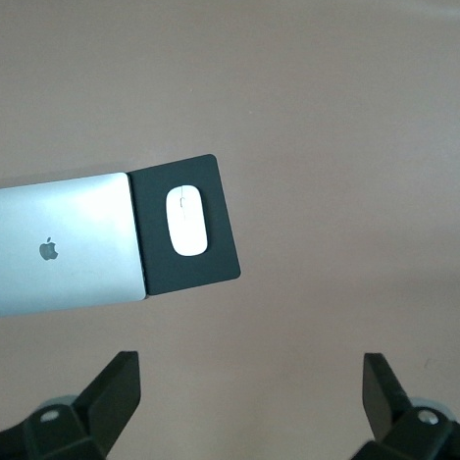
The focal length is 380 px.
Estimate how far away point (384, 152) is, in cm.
61.4
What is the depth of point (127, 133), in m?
0.620
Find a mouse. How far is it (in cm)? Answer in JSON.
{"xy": [183, 202], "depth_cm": 61.5}
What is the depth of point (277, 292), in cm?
63.1
